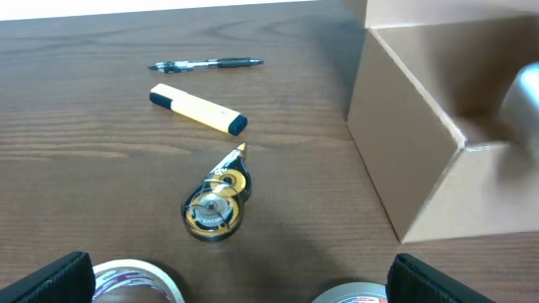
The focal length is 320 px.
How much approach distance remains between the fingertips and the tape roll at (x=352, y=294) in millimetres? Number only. 72
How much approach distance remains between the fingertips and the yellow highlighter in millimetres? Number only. 231
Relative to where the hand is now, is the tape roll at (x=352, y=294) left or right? right
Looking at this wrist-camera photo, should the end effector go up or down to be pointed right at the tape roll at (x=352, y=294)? down
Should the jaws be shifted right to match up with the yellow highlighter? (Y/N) N
